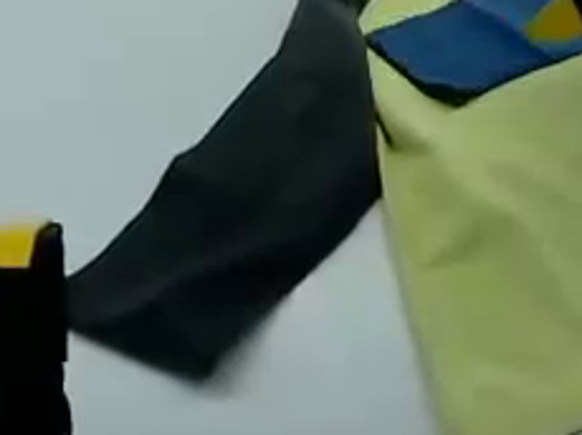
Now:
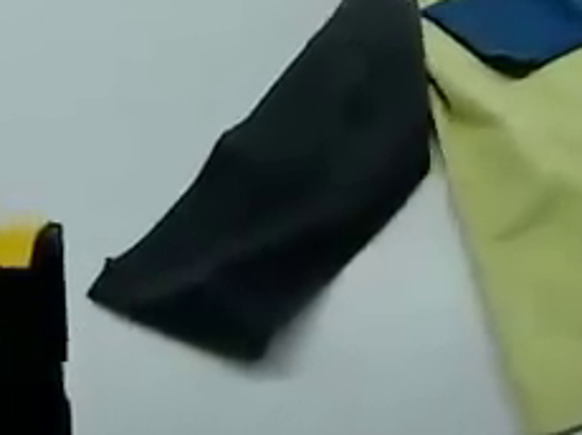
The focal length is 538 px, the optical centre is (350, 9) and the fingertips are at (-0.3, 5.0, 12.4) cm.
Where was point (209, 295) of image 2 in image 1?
[165, 313]
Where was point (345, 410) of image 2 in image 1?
[289, 431]
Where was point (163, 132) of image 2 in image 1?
[121, 152]
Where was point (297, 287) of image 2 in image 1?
[246, 307]
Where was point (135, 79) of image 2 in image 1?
[96, 98]
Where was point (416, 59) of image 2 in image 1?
[363, 83]
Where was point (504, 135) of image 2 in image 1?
[439, 163]
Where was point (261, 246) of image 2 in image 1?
[214, 266]
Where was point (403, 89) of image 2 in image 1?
[351, 113]
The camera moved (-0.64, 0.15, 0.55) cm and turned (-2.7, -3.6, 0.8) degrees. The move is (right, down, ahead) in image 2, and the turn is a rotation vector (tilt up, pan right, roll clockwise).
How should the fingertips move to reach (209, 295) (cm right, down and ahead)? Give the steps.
In image 1: (165, 313)
Lens distortion: too large to triangulate
Depth by eye ~ 20.5 cm
Right of the camera ~ -6.2 cm
Down from the camera ~ 12.5 cm
Offset = (right, down, depth) - fingertips = (-6.2, 12.5, 20.5) - (-0.3, 5.0, 12.4) = (-5.9, 7.5, 8.1) cm
Would the fingertips close on that exact spot? no
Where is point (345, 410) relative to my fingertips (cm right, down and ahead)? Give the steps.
In image 1: (289, 431)
Lens distortion: too large to triangulate
Depth by eye ~ 16.6 cm
Right of the camera ~ -0.2 cm
Down from the camera ~ 15.6 cm
Offset = (right, down, depth) - fingertips = (-0.2, 15.6, 16.6) - (-0.3, 5.0, 12.4) = (0.1, 10.6, 4.2) cm
Would the fingertips close on that exact spot? no
